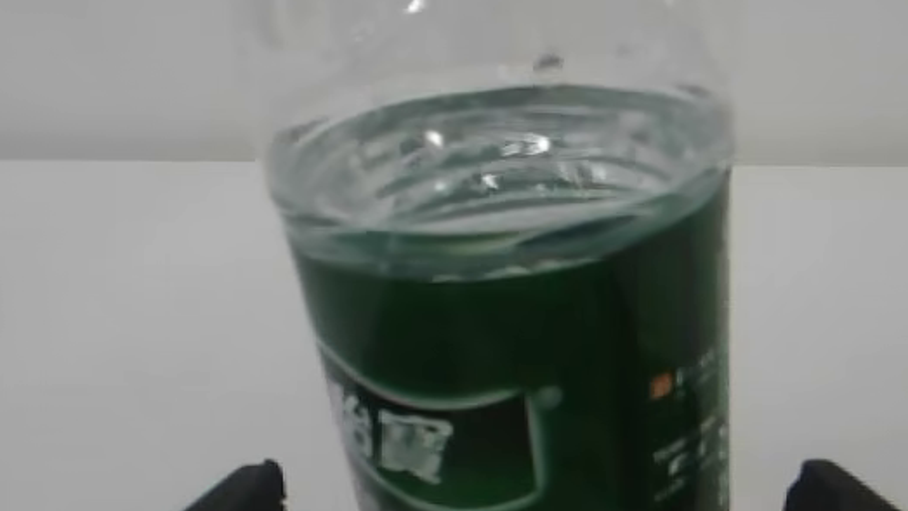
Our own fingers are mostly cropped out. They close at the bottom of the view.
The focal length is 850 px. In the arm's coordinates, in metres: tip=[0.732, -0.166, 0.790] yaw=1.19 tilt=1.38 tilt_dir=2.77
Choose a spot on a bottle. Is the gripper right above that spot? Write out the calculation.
Bottle: pixel (509, 397)
Where the gripper would land: (528, 489)
Gap right in the picture ≈ -0.002 m
Gap up in the picture ≈ -0.009 m (measured in the arm's xy plane; from this camera angle, the point appears above the landing spot)
Picture right, in the arm's axes = (cos(yaw), sin(yaw)) = (cos(1.19), sin(1.19)) = (0.372, 0.928)
Picture up, in the arm's axes = (-sin(yaw), cos(yaw)) = (-0.928, 0.372)
Move = gap right × picture right + gap up × picture up = -0.002 × (0.372, 0.928) + (-0.009) × (-0.928, 0.372) = (0.008, -0.005) m
Target = tip + move = (0.732, -0.166) + (0.008, -0.005) = (0.740, -0.171) m
Length of the move = √(0.008² + (-0.005)²) = 0.009 m
Lined up (within 0.02 m)? 0.009 < 0.02, so yes
